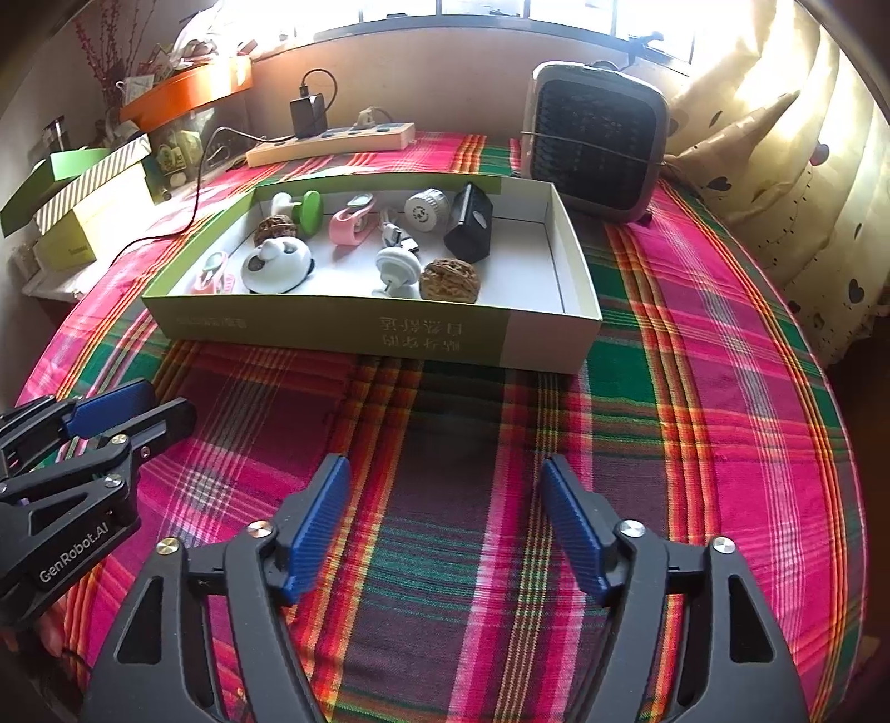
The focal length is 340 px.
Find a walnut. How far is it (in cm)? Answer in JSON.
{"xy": [446, 280], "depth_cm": 15.6}
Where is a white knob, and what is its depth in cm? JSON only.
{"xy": [400, 267], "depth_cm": 16.6}
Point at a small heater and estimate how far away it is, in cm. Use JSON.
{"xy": [594, 137], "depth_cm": 19.6}
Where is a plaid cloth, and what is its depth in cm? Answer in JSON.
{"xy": [446, 606], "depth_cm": 9.3}
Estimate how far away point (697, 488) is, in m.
0.112
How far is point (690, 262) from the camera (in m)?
0.222
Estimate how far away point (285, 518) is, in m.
0.075
